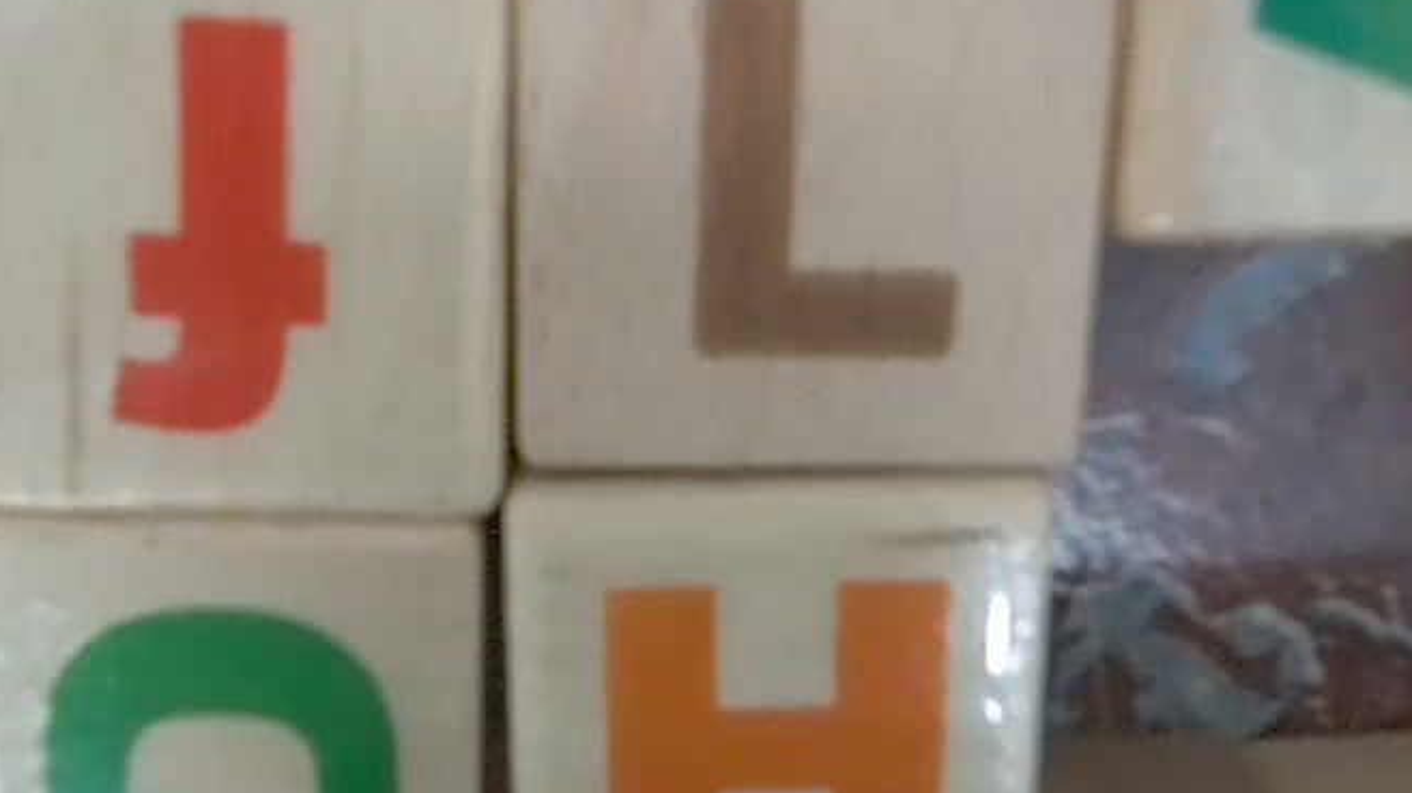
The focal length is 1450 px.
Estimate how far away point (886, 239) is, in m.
0.07
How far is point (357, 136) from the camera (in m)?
0.07
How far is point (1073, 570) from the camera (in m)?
0.11
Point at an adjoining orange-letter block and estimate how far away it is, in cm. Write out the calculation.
Pixel: (684, 748)
Edge pixels: (609, 758), (944, 751)
Span in pixels = √((944 − 609)² + (758 − 751)²) = 335 px
True span ≈ 1.9 cm
Distance = focal length × true span / span in pixels = 1450 × 1.9 / 335 = 8.2 cm
